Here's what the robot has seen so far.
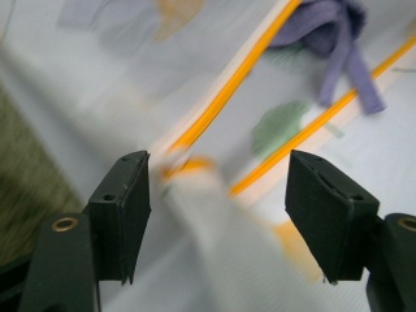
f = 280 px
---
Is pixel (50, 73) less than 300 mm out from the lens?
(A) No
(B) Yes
(B) Yes

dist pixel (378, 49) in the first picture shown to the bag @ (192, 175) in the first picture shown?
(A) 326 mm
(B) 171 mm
(B) 171 mm

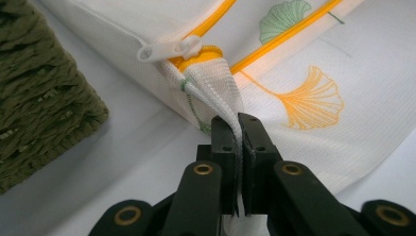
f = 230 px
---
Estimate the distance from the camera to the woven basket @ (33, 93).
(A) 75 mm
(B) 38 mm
(A) 75 mm

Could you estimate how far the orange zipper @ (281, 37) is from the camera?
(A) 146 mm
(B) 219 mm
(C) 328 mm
(A) 146 mm

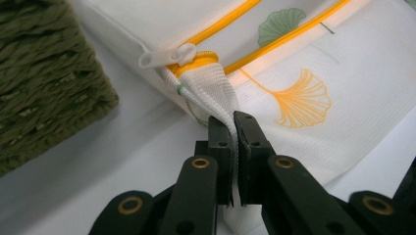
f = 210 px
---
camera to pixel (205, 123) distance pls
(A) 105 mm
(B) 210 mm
(A) 105 mm

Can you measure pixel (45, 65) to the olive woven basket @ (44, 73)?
3 mm

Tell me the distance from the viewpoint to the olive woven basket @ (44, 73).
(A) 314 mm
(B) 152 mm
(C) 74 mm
(C) 74 mm

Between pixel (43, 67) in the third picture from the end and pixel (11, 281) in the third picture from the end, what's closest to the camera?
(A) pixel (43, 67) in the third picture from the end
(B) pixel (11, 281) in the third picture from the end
(B) pixel (11, 281) in the third picture from the end

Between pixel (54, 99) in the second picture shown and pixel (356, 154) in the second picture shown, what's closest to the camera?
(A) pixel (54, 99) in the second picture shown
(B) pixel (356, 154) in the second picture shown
(A) pixel (54, 99) in the second picture shown

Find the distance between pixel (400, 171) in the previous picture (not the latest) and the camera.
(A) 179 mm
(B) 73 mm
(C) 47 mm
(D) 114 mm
(D) 114 mm

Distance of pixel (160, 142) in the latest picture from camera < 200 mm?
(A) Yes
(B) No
(A) Yes

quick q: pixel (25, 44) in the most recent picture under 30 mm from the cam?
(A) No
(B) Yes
(A) No

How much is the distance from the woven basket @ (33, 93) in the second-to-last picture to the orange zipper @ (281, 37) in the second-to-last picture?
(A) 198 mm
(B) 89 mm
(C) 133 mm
(C) 133 mm

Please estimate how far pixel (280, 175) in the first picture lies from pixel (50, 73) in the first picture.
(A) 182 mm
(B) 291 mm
(A) 182 mm

